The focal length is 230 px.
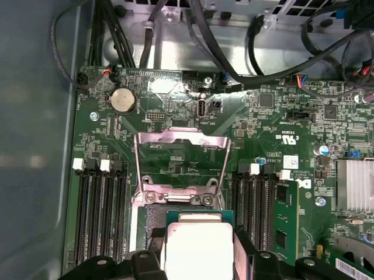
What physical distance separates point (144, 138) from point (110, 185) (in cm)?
4.7

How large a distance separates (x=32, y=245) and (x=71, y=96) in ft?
0.37

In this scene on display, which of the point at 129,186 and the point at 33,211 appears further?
the point at 129,186

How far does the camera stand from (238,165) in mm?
178

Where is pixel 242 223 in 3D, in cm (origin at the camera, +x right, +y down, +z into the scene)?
(4.6, 6.6, 18.9)

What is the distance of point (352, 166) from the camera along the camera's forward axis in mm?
190

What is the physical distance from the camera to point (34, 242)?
0.490 feet

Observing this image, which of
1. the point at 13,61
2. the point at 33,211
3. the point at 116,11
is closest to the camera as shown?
the point at 13,61

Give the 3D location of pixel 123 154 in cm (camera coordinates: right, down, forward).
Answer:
(-5.2, 1.0, 19.2)

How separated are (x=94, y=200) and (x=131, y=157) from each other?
4.5 centimetres

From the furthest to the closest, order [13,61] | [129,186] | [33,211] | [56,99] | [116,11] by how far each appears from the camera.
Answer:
[116,11] → [129,186] → [56,99] → [33,211] → [13,61]

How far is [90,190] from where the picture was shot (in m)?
0.19

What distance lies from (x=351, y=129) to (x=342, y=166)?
36mm

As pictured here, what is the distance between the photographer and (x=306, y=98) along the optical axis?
0.20 meters

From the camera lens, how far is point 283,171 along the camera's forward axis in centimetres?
17.5

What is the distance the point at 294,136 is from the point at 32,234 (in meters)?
0.21

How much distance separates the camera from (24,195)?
0.14 m

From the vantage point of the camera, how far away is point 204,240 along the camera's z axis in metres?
0.14

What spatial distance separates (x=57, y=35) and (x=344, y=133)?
244mm

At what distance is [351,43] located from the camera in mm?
196

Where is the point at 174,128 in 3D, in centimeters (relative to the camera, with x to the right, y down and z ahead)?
(-0.9, -1.2, 19.4)

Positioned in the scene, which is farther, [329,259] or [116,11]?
[116,11]

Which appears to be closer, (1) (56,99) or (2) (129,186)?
(1) (56,99)
